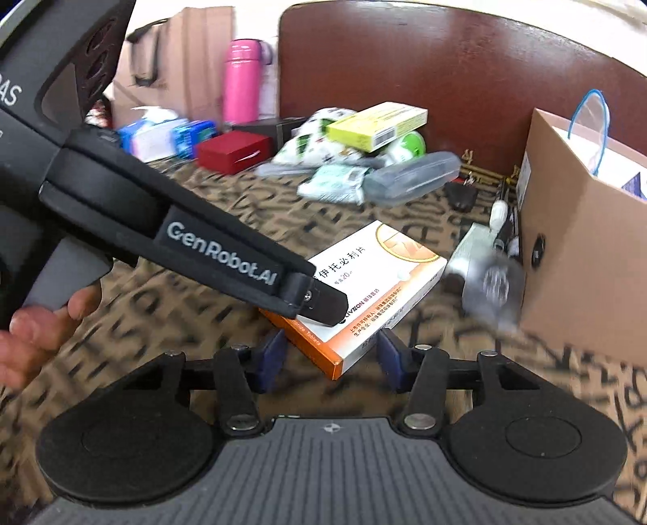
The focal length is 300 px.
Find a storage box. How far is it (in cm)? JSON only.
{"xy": [385, 272], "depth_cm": 16.7}
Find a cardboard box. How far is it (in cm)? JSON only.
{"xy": [376, 126], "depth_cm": 31.2}
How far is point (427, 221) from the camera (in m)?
0.28
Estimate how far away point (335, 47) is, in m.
0.37
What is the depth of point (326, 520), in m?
0.03
